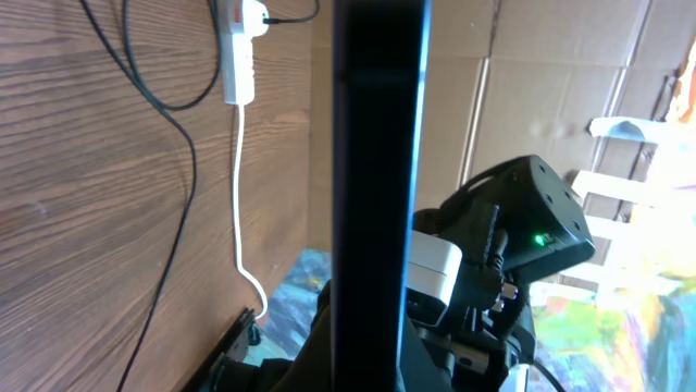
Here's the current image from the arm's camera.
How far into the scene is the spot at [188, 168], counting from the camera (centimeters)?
approx. 48.3 centimetres
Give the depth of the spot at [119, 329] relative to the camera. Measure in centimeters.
approx. 39.6 centimetres
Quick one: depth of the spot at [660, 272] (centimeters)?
approx. 93.7 centimetres
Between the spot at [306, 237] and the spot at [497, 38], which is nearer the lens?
the spot at [497, 38]
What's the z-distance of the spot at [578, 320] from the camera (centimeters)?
approx. 102.5 centimetres
